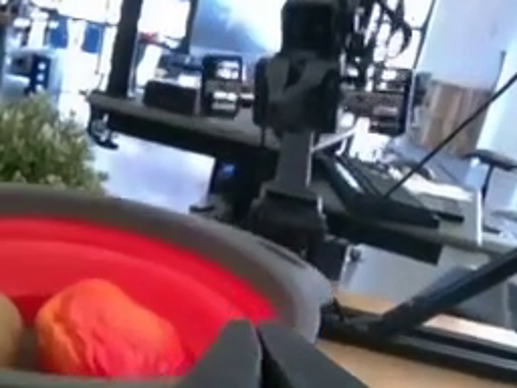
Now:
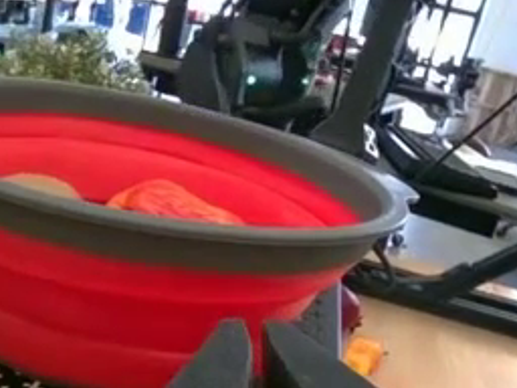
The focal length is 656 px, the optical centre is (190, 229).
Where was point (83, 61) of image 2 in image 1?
[27, 126]
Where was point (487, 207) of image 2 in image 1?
[430, 236]
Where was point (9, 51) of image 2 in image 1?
out of view
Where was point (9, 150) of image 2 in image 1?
out of view
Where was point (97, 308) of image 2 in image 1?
out of view
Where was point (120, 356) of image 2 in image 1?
out of view
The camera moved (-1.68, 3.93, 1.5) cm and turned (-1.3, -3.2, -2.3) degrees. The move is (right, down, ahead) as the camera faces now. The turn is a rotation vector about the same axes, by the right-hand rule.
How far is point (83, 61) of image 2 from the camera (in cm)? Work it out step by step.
Match in image 1: (27, 126)
Lens distortion: small
Without the rotation = (27, 126) rotated by (1.3, 3.2, 2.3) degrees = (69, 106)
Shift in y = 106 - 61 = 45 px
Pixels from centre = 106 - 229 = -123 px
Depth = (focal length × move down - pixels from centre × move ahead) / shift = (656 × 3.93 - (-123) × 1.5) / 45 = (2578.08 - (-184.5)) / 45 = 2762.58 / 45 = 61.4 cm
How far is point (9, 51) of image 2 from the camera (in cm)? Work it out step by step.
Match in image 1: out of view, so can't triangulate
Depth ≈ 62.2 cm
